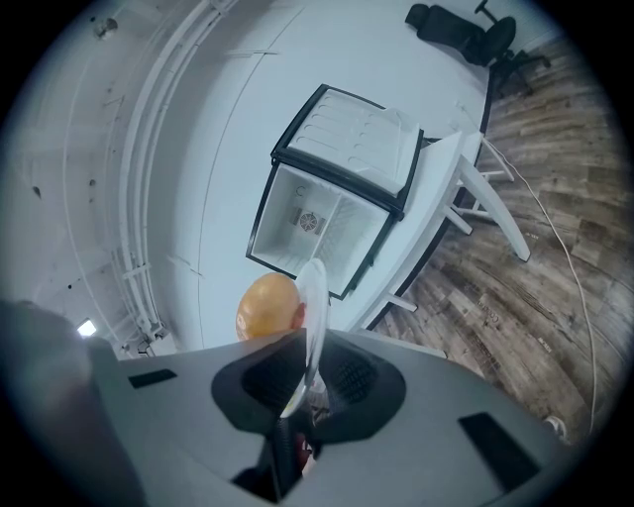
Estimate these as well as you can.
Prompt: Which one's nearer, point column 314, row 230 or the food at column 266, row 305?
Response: The closer one is the food at column 266, row 305.

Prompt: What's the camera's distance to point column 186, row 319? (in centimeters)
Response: Looks like 194.4 centimeters.

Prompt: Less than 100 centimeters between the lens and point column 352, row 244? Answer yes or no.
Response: yes

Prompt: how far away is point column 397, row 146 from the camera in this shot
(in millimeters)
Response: 417 millimeters, roughly.

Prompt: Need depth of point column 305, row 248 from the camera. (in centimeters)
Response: The camera is 77.7 centimeters from point column 305, row 248.

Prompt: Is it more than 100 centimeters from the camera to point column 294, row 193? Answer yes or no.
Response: no

